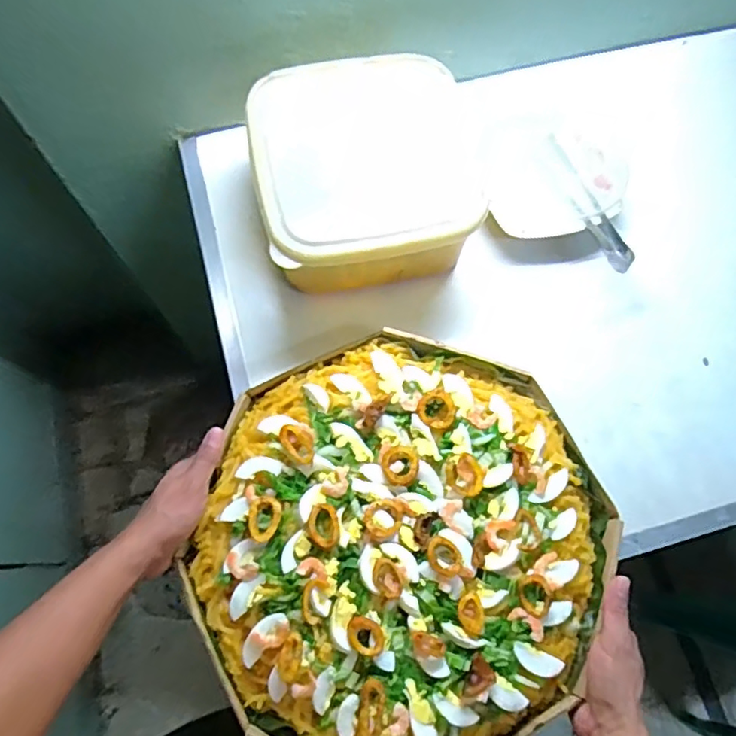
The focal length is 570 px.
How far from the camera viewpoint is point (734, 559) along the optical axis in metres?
1.18

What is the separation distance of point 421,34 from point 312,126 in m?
0.17

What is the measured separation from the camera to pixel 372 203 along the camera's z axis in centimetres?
58.4

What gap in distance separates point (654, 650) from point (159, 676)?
1.01 metres

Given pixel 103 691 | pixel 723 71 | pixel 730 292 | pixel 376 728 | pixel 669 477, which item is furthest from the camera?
pixel 103 691

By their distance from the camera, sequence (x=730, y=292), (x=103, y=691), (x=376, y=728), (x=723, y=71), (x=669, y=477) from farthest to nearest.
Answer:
(x=103, y=691)
(x=723, y=71)
(x=730, y=292)
(x=669, y=477)
(x=376, y=728)

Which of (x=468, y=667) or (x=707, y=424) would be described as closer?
(x=468, y=667)

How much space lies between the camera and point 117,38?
21.30 inches

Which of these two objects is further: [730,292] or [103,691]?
[103,691]

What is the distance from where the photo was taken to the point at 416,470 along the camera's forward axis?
502 millimetres

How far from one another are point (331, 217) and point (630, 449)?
37.6cm

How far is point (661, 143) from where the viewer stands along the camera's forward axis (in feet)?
2.24

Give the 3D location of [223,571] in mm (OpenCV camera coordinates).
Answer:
(-120, 169, 477)

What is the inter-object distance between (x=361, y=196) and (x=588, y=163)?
0.27 meters

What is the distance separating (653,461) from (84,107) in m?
0.68

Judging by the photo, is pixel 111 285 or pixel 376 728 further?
pixel 111 285

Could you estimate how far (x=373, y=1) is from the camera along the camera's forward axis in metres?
0.57

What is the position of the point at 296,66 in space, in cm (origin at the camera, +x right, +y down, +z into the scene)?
(-7.3, -30.7, 58.6)

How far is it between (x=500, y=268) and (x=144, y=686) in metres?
1.11

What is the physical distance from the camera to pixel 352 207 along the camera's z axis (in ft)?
1.88

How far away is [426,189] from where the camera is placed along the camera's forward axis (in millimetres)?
610

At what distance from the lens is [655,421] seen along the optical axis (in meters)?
0.59

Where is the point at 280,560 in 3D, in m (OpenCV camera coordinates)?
(-0.072, 0.159, 0.475)
